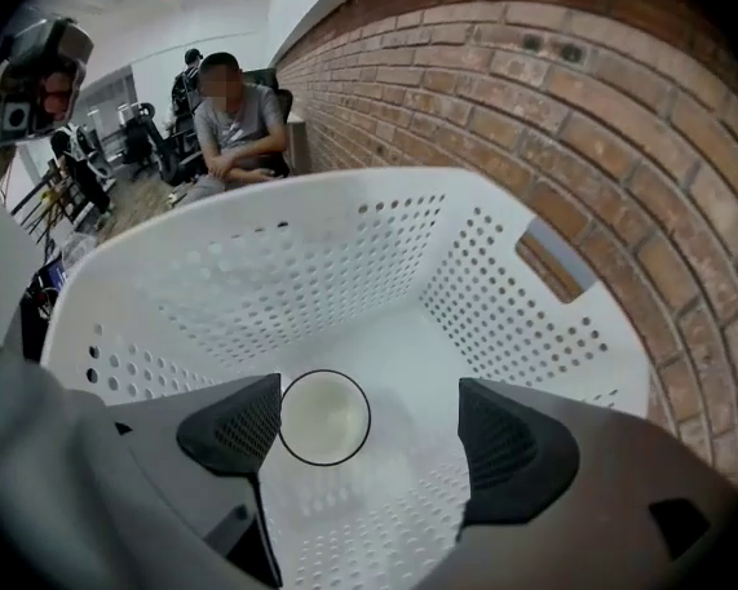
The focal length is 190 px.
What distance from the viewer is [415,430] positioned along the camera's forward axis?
0.225 meters

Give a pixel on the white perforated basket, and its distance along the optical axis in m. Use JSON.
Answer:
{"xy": [275, 274], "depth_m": 0.154}

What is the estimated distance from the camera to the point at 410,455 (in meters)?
0.209

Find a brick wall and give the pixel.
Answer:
[534, 67]

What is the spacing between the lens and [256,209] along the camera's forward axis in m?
0.106

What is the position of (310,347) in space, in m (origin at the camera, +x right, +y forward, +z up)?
(-0.084, 0.272, -0.077)

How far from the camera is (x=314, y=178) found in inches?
4.41

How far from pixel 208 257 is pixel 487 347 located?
30.2 centimetres

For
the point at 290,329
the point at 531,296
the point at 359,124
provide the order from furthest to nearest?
the point at 359,124
the point at 290,329
the point at 531,296

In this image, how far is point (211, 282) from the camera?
124mm

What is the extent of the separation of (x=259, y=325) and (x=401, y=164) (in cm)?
57.8

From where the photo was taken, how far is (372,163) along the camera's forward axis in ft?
2.084

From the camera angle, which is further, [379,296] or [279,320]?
[379,296]

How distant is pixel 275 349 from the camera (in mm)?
240

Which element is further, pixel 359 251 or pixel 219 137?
pixel 219 137

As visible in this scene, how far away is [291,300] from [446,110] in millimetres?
503

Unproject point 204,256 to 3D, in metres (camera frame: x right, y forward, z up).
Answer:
(-0.111, 0.107, 0.025)

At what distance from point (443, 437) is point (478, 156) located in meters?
0.488

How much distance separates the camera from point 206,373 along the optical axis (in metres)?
0.152
